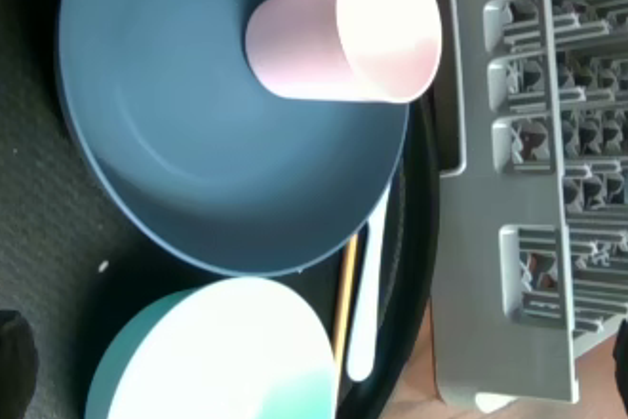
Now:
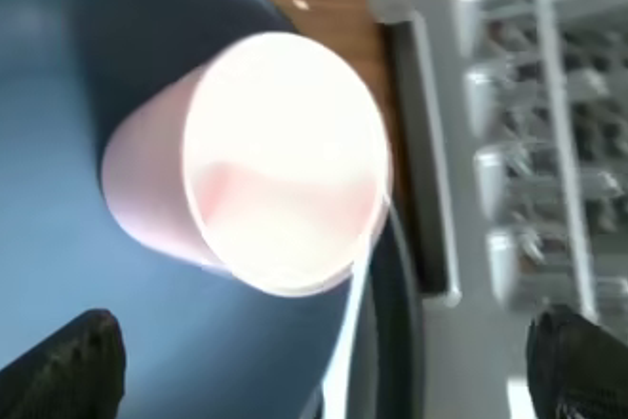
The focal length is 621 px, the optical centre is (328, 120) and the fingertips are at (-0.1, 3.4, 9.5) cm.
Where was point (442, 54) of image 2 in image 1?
out of view
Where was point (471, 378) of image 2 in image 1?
[470, 231]
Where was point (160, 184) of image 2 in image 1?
[311, 31]
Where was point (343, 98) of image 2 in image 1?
out of view
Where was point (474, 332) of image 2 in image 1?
[475, 193]
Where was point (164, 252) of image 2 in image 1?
[281, 94]
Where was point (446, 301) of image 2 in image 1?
[456, 173]
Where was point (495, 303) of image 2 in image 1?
[493, 170]
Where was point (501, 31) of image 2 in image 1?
out of view
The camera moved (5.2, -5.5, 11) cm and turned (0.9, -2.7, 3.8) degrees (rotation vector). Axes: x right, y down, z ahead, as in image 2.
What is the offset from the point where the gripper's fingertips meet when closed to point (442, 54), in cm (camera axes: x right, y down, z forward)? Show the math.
Match in image 1: out of view, so can't triangulate
Depth by eye ≈ 31.0 cm
Right of the camera = (x - centre x) × depth / focal length = (442 - 328) × 31.0 / 621 = 5.7 cm
Down from the camera = (y - centre y) × depth / focal length = (54 - 120) × 31.0 / 621 = -3.3 cm
From the fingertips = (right, down, depth) - fingertips = (5.7, -3.3, 31.0) - (-0.1, 3.4, 9.5) = (5.8, -6.7, 21.5) cm
Between the fingers? no
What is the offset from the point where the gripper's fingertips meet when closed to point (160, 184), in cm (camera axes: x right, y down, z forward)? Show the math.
Match in image 1: (311, 31)
Lens distortion: small
Without the rotation = (311, 31) rotated by (-0.9, 2.7, -3.8) degrees = (335, 41)
Shift in x = 335 - 160 = 175 px
Pixels from centre = 335 - 328 = 7 px
Depth = (focal length × move right - pixels from centre × move ahead) / shift = (621 × 5.2 - 7 × 11) / 175 = (3229.2 - 77) / 175 = 3152.2 / 175 = 18.0 cm
Right of the camera = (x - centre x) × depth / focal length = (160 - 328) × 18.0 / 621 = -4.9 cm
Down from the camera = (y - centre y) × depth / focal length = (184 - 120) × 18.0 / 621 = 1.9 cm
From the fingertips = (right, down, depth) - fingertips = (-4.9, 1.9, 18.0) - (-0.1, 3.4, 9.5) = (-4.8, -1.5, 8.5) cm
Between the fingers? no
